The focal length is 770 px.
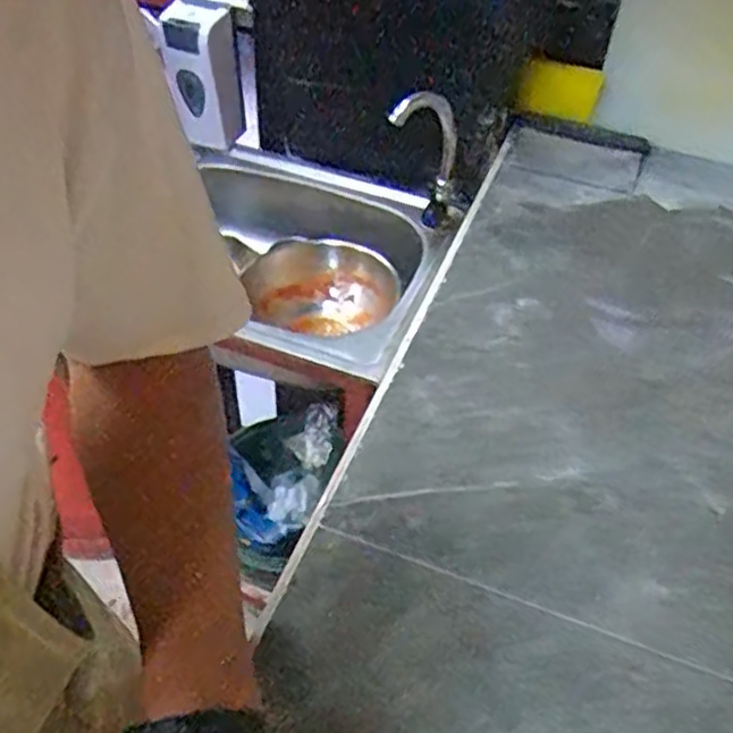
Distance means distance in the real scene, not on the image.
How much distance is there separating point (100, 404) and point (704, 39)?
758mm

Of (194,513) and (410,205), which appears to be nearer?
(194,513)

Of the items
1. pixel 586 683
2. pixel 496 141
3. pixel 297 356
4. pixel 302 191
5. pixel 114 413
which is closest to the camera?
pixel 114 413

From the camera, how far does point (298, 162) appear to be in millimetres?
1082

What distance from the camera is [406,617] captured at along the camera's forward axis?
0.544 metres

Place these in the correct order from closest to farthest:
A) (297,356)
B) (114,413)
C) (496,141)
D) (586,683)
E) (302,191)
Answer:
(114,413) < (586,683) < (297,356) < (496,141) < (302,191)

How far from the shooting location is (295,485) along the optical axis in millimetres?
1419

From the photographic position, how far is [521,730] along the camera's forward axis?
49.6 cm

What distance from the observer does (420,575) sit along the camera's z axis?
0.565m

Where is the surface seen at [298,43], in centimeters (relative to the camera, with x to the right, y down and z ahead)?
(-9.0, -43.2, 102.6)

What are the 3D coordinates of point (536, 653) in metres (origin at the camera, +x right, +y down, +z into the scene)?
(0.117, 0.198, 0.530)

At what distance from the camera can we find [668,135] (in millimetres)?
1016

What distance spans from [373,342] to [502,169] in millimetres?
283

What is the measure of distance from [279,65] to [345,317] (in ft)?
1.178

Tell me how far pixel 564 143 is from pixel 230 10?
487mm

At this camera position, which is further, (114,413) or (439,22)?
(439,22)

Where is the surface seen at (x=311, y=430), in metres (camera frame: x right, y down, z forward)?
(-0.101, 0.117, 1.403)

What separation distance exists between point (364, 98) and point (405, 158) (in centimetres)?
9.7

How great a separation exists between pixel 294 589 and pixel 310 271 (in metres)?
0.615

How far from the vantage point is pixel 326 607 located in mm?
547

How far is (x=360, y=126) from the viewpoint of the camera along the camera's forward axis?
3.385 ft

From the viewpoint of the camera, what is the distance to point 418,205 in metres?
1.010

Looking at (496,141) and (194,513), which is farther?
(496,141)
